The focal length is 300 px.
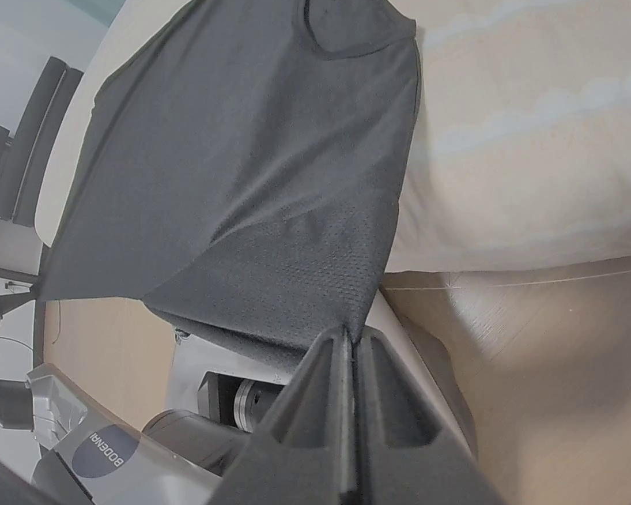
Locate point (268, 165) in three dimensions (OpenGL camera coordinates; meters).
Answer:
(-0.031, 0.056, -0.191)

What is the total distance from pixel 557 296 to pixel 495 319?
0.117m

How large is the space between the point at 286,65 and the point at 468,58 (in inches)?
5.38

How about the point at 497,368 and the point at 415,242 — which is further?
the point at 497,368

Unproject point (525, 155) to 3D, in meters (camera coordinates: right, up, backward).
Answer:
(0.106, 0.044, -0.123)

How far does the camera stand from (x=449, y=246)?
171 millimetres

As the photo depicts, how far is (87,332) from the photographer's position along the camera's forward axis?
1.345m

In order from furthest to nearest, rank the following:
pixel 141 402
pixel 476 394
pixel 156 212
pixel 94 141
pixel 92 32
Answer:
1. pixel 92 32
2. pixel 141 402
3. pixel 476 394
4. pixel 94 141
5. pixel 156 212

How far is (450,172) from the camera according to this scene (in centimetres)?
14.5

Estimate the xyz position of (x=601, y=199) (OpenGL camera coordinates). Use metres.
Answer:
(0.147, 0.018, -0.113)

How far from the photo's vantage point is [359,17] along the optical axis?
0.176 meters

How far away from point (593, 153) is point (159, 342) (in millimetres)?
1148

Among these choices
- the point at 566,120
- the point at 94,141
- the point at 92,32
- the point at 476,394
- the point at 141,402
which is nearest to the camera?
the point at 566,120

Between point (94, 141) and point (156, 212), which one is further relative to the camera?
point (94, 141)

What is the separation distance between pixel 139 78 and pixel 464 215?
18.94 inches

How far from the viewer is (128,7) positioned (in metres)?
0.662

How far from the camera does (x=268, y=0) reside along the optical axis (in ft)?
0.782

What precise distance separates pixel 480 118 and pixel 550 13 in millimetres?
87

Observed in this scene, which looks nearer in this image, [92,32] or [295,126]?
[295,126]

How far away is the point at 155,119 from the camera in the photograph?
1.025 ft

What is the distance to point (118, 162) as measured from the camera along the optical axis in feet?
1.152

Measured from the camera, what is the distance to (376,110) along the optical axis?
0.162 m

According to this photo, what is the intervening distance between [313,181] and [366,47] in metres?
0.102
